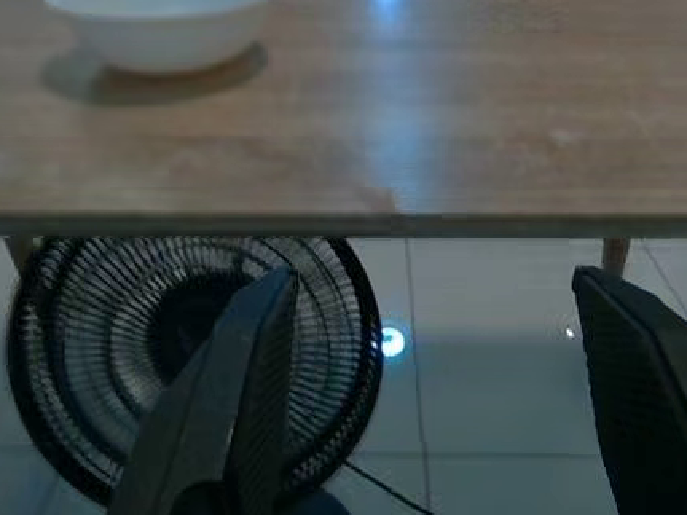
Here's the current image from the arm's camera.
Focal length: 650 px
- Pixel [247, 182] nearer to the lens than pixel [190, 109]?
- Yes.
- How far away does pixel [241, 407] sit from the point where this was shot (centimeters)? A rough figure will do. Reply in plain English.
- Close to 8cm.
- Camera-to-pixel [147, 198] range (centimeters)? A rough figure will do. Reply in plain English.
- Pixel [147, 198] sits about 28cm away.
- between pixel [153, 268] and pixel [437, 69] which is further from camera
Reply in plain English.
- That's pixel [153, 268].
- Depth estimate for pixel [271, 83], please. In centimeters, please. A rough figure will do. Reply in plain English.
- I'd say 39cm.
